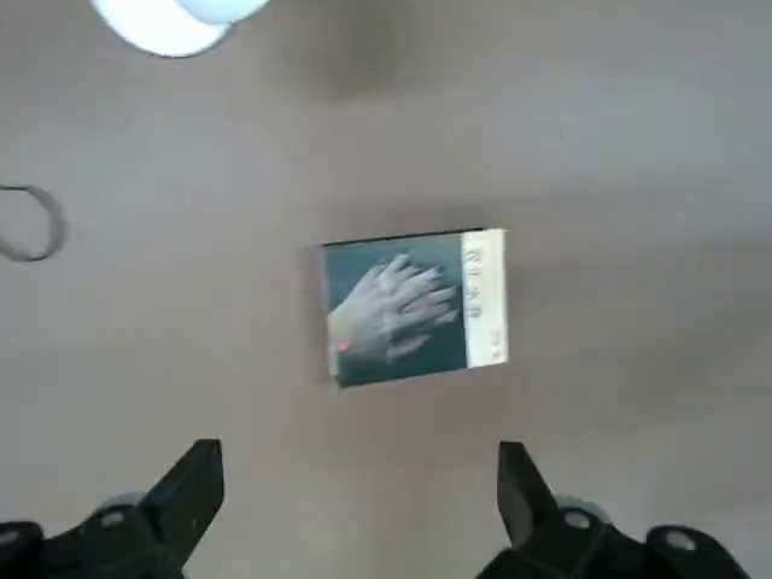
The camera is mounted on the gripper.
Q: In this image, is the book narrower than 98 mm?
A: no
